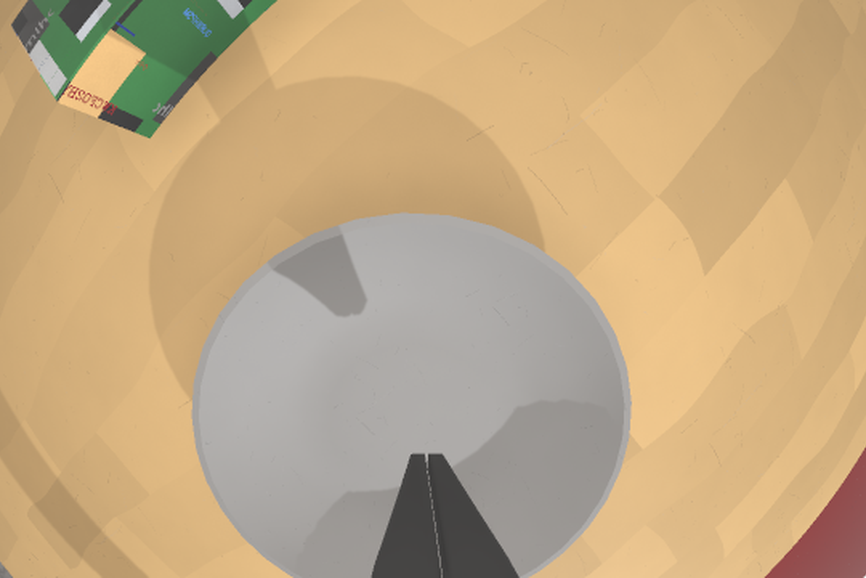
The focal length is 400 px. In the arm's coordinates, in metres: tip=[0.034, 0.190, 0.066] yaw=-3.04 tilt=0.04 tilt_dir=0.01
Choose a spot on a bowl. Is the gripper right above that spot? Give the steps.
Bowl: at (403, 379)
Spot straight below the gripper: (423, 422)
Offset right in the picture ~ -0.008 m
Offset up in the picture ~ 0.018 m
Picture right, in the arm's axes = (cos(yaw), sin(yaw)) = (cos(-3.04), sin(-3.04)) = (-0.995, -0.101)
Picture up, in the arm's axes = (-sin(yaw), cos(yaw)) = (0.101, -0.995)
Move = offset right * picture right + offset up * picture up = -0.008 * (-0.995, -0.101) + 0.018 * (0.101, -0.995) = (0.010, -0.017) m
Target = tip + move = (0.034, 0.190) + (0.010, -0.017) = (0.044, 0.173) m
Distance to move = sqrt(0.010**2 + (-0.017)**2) = 0.01972 m
Lined up (within 0.02 m)? 0.01972 < 0.02, so yes
